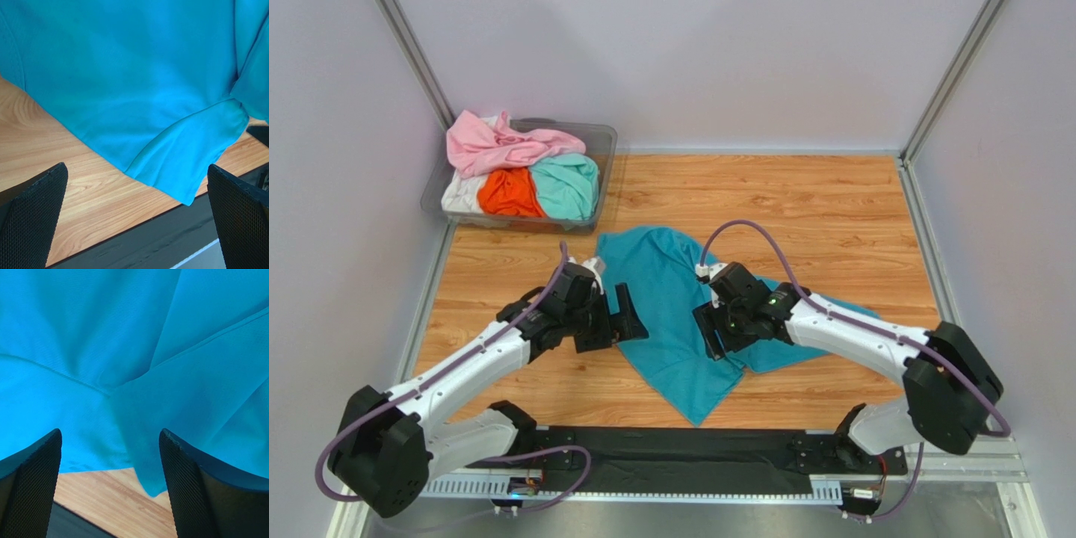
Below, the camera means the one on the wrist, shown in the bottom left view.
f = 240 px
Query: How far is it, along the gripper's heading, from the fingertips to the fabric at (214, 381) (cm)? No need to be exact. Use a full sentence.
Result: Only counting the approach direction, the fabric at (214, 381) is forward of the fingertip plane by 3 cm.
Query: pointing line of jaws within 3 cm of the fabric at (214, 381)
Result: No
